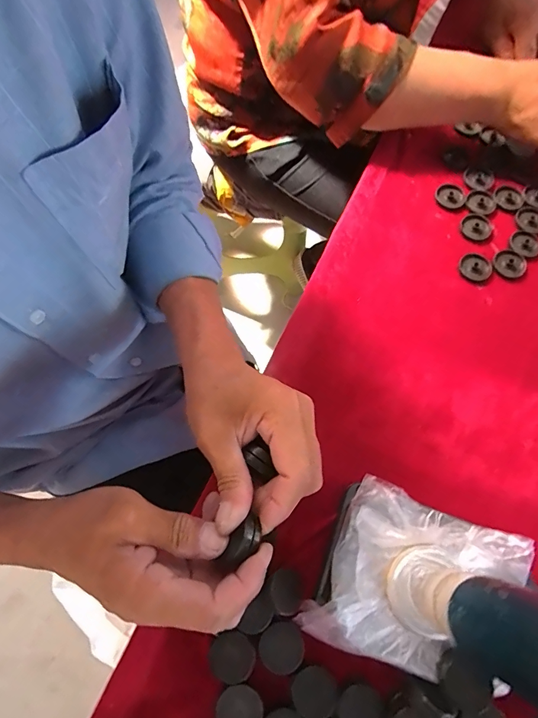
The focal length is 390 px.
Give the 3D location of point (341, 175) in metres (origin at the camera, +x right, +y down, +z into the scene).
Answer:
(0.111, -0.283, 0.610)

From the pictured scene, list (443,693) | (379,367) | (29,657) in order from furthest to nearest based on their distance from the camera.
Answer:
(29,657), (379,367), (443,693)

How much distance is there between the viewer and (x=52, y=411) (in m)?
0.346

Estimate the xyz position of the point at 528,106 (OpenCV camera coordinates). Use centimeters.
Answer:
(26.5, -25.6, 40.9)

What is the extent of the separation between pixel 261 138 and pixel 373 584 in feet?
2.068

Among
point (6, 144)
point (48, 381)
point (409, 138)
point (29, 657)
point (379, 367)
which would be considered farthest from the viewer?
point (29, 657)

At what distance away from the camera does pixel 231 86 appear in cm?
58.5

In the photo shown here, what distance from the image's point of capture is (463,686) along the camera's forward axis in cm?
25.7

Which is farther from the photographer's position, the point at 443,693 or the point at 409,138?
the point at 409,138

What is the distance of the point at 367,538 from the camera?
0.273m

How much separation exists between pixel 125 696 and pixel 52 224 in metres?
0.335

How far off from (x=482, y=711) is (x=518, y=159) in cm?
54.0

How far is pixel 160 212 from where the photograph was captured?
33.5 cm

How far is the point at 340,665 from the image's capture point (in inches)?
10.96

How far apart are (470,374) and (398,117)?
0.958 feet

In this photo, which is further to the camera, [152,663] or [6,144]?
[152,663]

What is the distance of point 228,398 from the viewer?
237mm

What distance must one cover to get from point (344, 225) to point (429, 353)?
16.4cm

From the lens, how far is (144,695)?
0.898ft

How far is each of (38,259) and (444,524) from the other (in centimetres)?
33.9

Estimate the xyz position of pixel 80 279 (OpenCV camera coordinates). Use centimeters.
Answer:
(-13.2, -5.5, 27.0)

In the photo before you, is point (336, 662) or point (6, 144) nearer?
point (6, 144)

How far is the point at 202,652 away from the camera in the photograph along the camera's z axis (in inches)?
10.89
